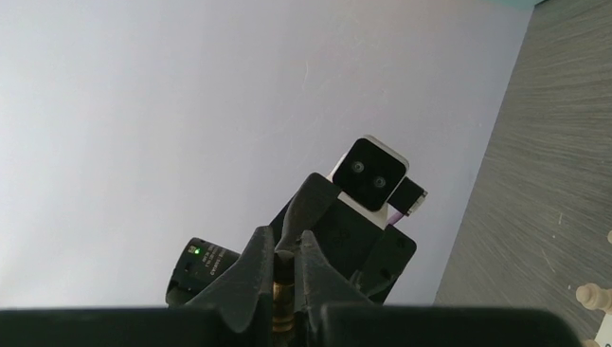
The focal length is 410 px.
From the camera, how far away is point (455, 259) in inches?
24.20

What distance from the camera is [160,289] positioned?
75.8cm

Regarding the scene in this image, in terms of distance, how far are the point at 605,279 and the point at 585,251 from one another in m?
0.035

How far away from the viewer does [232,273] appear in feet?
0.312

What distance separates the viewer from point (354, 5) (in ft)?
2.162

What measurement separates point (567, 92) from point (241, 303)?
464 millimetres

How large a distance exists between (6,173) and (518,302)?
878 mm

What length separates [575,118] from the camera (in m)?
0.401

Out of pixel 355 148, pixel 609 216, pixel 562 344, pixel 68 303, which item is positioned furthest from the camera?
pixel 68 303

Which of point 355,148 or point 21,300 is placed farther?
point 21,300

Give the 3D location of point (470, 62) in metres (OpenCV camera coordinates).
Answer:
(0.257, -0.174, 0.654)

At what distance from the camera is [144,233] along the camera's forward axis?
2.462ft

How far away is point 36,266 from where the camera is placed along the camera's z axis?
79.1cm

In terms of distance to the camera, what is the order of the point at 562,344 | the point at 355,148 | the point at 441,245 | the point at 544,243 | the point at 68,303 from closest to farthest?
the point at 562,344 → the point at 355,148 → the point at 544,243 → the point at 441,245 → the point at 68,303

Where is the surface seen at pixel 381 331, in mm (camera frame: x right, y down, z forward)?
(6, 13, 32)

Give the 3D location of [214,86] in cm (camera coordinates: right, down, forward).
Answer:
(-15.7, -14.8, 70.2)

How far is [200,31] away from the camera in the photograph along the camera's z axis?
2.258ft

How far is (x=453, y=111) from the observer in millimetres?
669

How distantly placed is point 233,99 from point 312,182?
486 mm

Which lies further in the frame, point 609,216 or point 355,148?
point 609,216

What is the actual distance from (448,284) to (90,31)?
2.378 ft

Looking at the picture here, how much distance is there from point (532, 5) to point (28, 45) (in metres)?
0.818

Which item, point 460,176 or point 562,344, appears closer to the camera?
point 562,344
